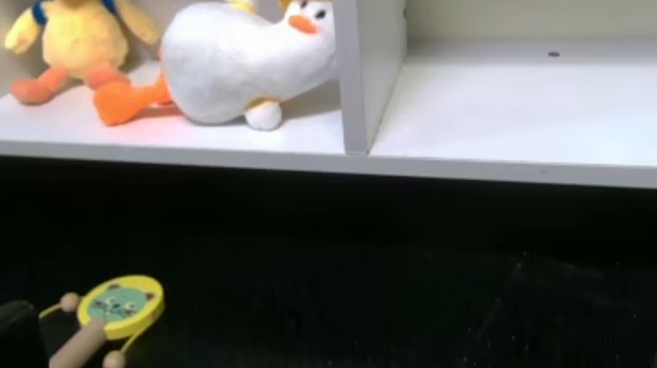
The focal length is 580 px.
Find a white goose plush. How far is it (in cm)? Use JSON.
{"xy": [245, 62], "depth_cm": 34.3}
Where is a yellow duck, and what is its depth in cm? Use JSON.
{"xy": [85, 46], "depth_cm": 44.9}
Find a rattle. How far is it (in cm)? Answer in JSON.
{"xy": [117, 310], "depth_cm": 33.7}
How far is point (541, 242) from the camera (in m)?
0.38
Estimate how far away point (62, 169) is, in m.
0.53
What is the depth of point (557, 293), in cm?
33.4
